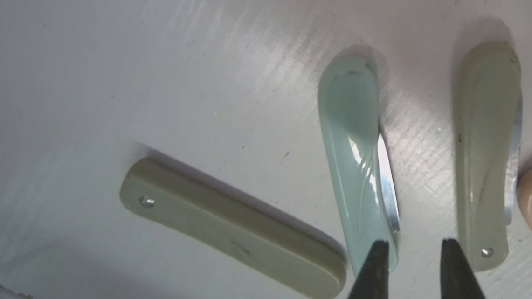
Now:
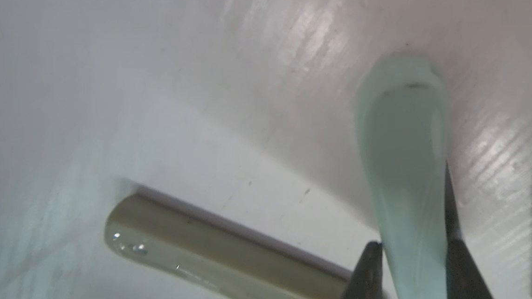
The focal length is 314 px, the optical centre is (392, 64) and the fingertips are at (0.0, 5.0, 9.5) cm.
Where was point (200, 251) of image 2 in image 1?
[198, 202]
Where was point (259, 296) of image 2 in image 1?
[242, 244]
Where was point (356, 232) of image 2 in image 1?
[322, 191]
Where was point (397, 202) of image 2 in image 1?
[344, 159]
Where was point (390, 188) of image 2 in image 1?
[339, 148]
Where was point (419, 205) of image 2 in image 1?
[359, 161]
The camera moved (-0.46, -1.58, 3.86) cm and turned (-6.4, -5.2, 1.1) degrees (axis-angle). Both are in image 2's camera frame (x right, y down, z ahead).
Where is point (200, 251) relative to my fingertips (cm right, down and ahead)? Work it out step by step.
Match in image 1: (198, 202)
Lens distortion: small
Corrected for the turn = (198, 202) rotated by (6.4, 5.2, -1.1) degrees = (244, 160)
Parallax in y = 160 - 251 = -91 px
Pixels from centre = 160 - 64 = 96 px
Depth = (focal length * move down - pixels from centre * move ahead) / parallax = (314 * (-1.58) - 96 * 3.86) / (-91) = (-496.12 - 370.56) / (-91) = -866.68 / (-91) = 9.5 cm
Right of the camera ~ -5.9 cm
Down from the camera ~ 5.3 cm
Offset = (right, down, depth) - fingertips = (-5.9, 5.3, 9.5) - (0.0, 5.0, 9.5) = (-5.9, 0.3, 0.0) cm
Is that point where the fingertips would close? no
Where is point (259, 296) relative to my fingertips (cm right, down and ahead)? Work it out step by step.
Match in image 1: (242, 244)
Lens distortion: small
Corrected for the turn = (242, 244) rotated by (6.4, 5.2, -1.1) degrees = (285, 197)
Parallax in y = 197 - 296 = -99 px
Pixels from centre = 197 - 64 = 133 px
Depth = (focal length * move down - pixels from centre * move ahead) / parallax = (314 * (-1.58) - 133 * 3.86) / (-99) = (-496.12 - 513.38) / (-99) = -1009.5 / (-99) = 10.2 cm
Right of the camera ~ -4.4 cm
Down from the camera ~ 7.1 cm
Offset = (right, down, depth) - fingertips = (-4.4, 7.1, 10.2) - (0.0, 5.0, 9.5) = (-4.4, 2.1, 0.7) cm
Is that point where the fingertips would close? no
